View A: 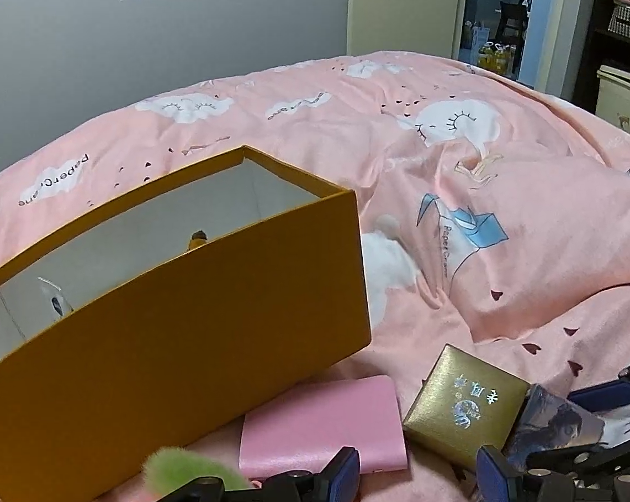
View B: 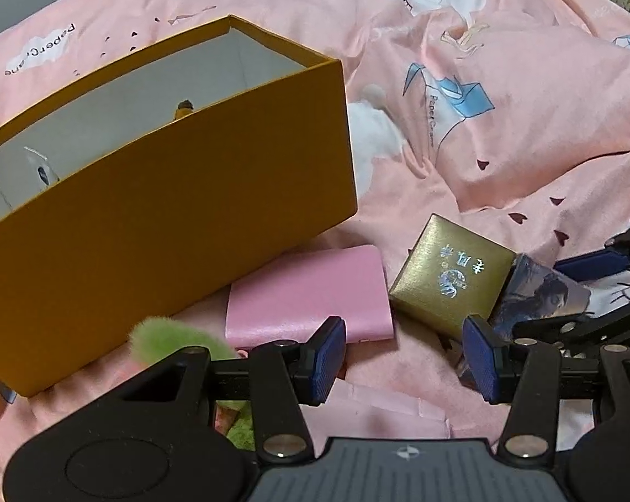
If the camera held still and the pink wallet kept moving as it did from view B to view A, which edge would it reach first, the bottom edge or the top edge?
The bottom edge
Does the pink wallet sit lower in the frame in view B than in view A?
No
